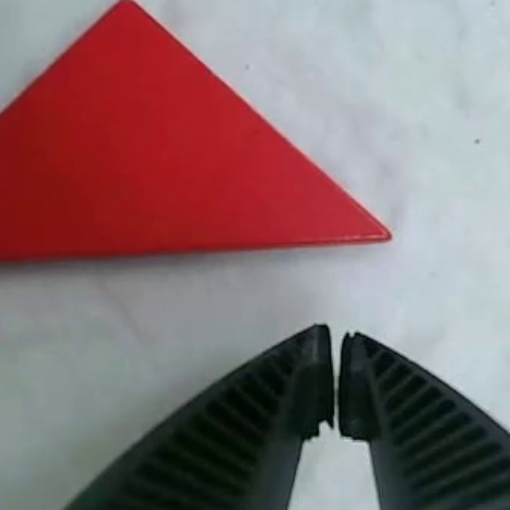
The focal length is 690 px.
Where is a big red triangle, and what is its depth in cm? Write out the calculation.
Position in the image: (121, 156)
Edges: (119, 0), (133, 255)
Size in the image = √((133 - 119)² + (255 - 0)²) = 255 px
Real size ≈ 4.8 cm
Distance from the camera = focal length · real size / size in the image = 690 · 4.8 / 255 = 13.0 cm
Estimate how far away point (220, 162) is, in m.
0.132
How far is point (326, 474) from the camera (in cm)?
13.6
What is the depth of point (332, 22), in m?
0.144
